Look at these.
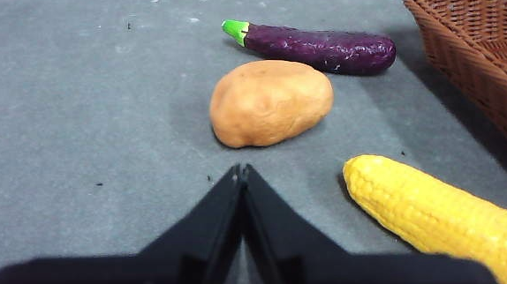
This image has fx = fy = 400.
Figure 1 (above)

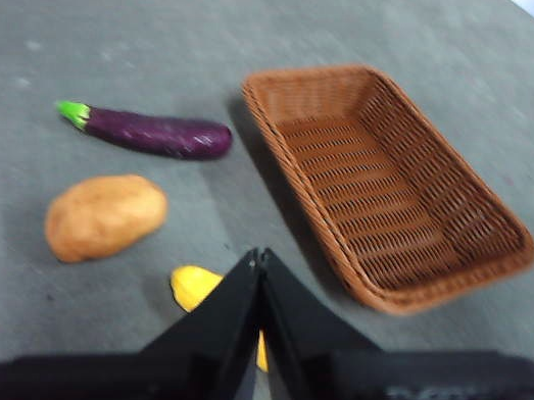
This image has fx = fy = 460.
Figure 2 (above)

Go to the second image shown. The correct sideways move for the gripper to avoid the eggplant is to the right.
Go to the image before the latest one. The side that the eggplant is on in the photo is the right.
